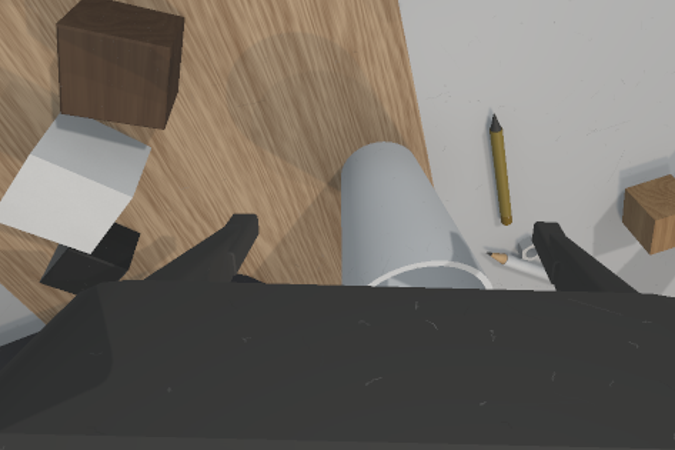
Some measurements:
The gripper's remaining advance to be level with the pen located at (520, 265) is 15.3 centimeters.
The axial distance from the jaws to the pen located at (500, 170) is 12.6 centimeters.
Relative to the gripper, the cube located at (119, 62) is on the left.
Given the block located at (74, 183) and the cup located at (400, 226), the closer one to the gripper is the cup.
